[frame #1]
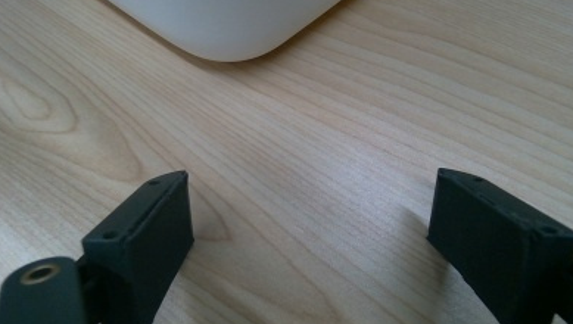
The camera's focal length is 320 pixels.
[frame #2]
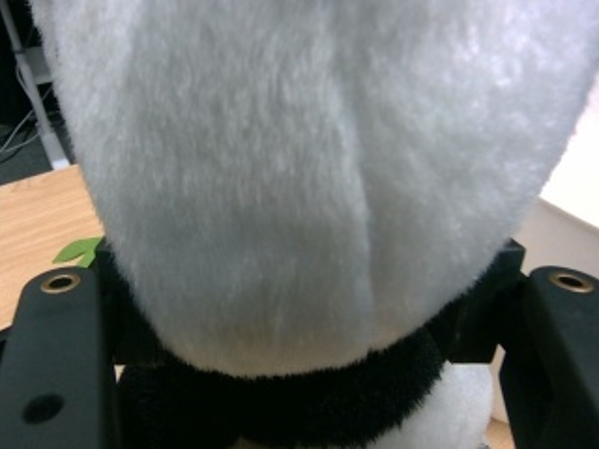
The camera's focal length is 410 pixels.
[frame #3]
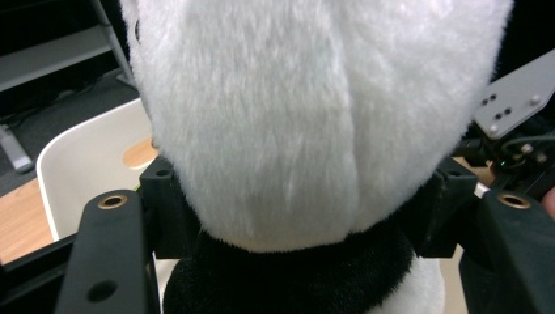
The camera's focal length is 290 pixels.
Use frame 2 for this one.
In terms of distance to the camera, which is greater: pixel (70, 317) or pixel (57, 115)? Pixel (57, 115)
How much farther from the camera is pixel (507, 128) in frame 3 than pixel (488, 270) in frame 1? 0.159 m
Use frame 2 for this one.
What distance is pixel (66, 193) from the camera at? 0.392 m
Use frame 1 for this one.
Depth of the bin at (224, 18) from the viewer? 0.120 m
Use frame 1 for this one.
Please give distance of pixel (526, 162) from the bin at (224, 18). 0.125 m
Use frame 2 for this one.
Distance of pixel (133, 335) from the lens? 0.080 m
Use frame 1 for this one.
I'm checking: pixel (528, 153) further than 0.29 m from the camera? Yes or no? No
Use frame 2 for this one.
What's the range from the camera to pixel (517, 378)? 0.078 m
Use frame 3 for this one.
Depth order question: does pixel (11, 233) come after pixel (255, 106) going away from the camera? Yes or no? Yes
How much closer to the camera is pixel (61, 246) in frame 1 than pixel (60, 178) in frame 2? 0.310 m
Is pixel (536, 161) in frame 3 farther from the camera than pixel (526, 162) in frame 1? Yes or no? Yes
